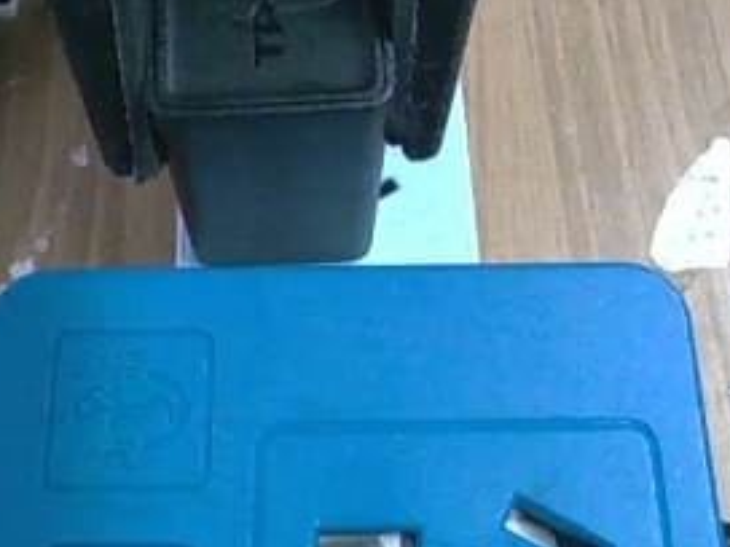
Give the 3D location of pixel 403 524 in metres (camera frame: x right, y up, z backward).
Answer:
(0.003, -0.019, -0.080)

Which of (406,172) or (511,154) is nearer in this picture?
(406,172)

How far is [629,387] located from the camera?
84 mm

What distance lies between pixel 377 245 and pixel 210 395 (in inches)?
2.77

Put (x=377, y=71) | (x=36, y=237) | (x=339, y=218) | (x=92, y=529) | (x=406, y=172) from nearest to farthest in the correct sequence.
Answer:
(x=92, y=529), (x=377, y=71), (x=339, y=218), (x=406, y=172), (x=36, y=237)

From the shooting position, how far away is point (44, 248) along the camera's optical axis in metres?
0.181

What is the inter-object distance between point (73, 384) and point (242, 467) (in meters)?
0.015

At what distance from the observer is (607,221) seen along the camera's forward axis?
0.184 metres

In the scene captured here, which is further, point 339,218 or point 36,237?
point 36,237

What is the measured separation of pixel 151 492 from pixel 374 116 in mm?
46

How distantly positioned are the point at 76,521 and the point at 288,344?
0.021 m

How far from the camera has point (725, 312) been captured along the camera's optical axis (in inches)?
7.02

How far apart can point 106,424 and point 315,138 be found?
41mm

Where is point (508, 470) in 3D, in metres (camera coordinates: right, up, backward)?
(0.011, -0.015, -0.081)

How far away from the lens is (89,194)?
185 mm

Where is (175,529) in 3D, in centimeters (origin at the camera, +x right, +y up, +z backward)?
(-1.4, -1.9, -8.0)

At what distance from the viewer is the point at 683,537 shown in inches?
3.16

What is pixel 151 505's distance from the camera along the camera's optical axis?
0.263 feet

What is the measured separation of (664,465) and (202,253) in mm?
71

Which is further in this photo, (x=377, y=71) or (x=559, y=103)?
(x=559, y=103)

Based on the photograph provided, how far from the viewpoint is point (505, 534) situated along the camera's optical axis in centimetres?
8.0

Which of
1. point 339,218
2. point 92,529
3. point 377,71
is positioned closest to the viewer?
point 92,529

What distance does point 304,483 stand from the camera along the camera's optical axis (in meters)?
0.081
